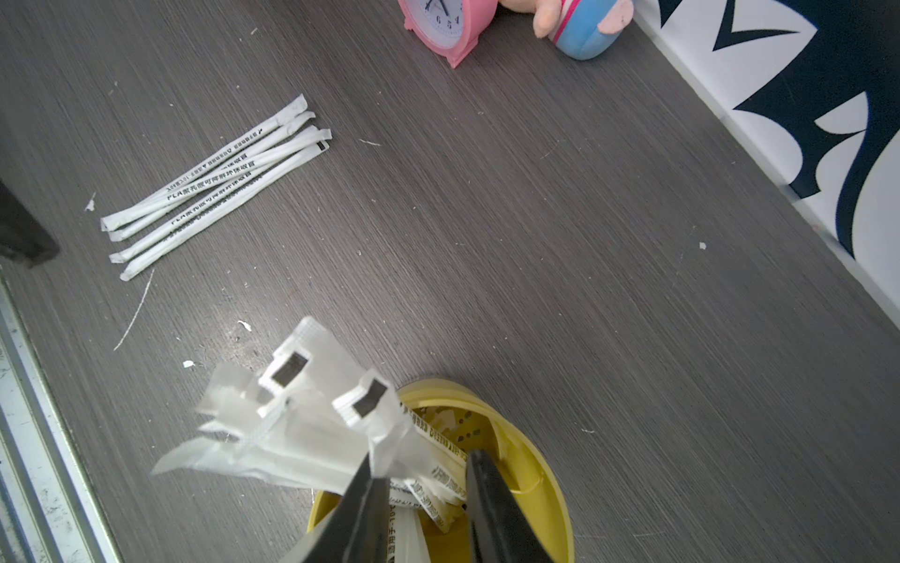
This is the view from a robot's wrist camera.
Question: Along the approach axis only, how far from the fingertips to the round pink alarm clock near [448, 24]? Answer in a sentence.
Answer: For the fingertips to be even with the round pink alarm clock near [448, 24], the arm must advance 32.1 centimetres.

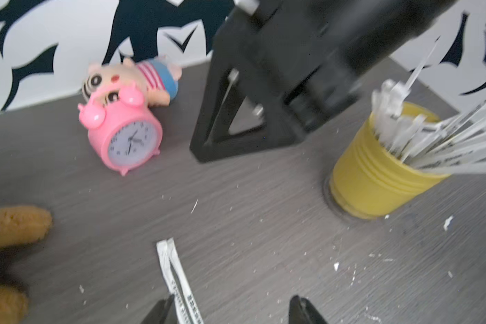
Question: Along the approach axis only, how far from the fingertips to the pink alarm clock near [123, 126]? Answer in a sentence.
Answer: For the fingertips to be even with the pink alarm clock near [123, 126], the arm must advance 27.9 centimetres.

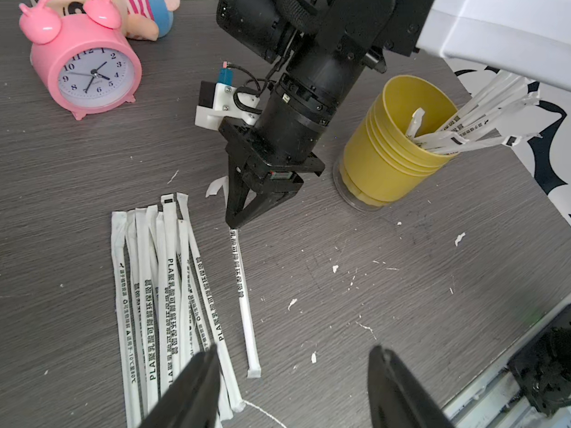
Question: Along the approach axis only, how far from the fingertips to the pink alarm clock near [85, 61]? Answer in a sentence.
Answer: For the fingertips to be even with the pink alarm clock near [85, 61], the arm must advance 31.0 centimetres.

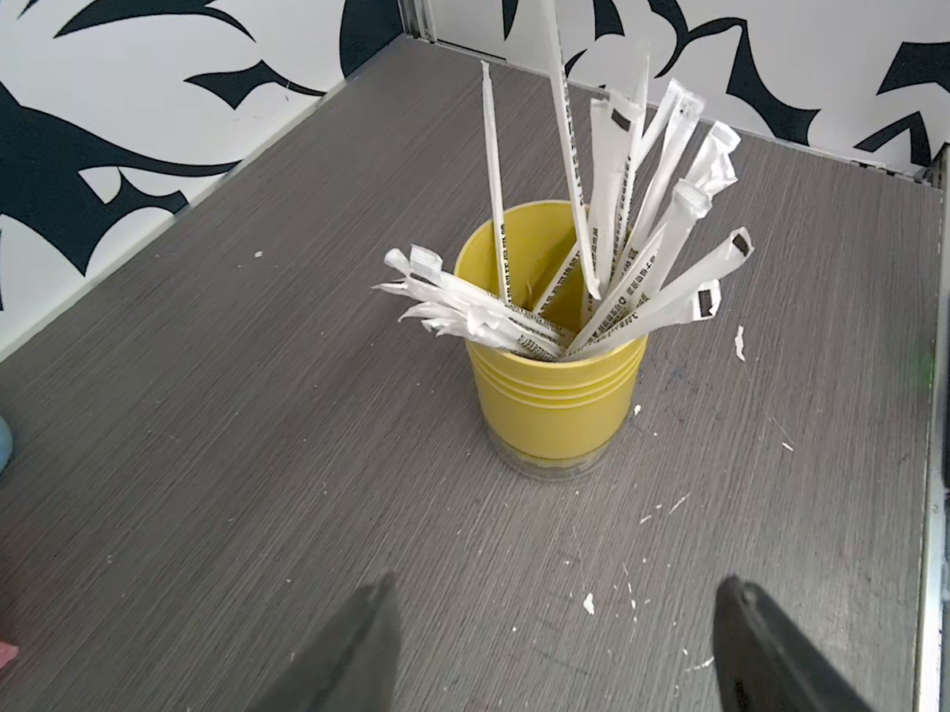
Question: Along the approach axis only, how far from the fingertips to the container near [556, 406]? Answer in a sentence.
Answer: For the fingertips to be even with the container near [556, 406], the arm must advance 18.2 centimetres.

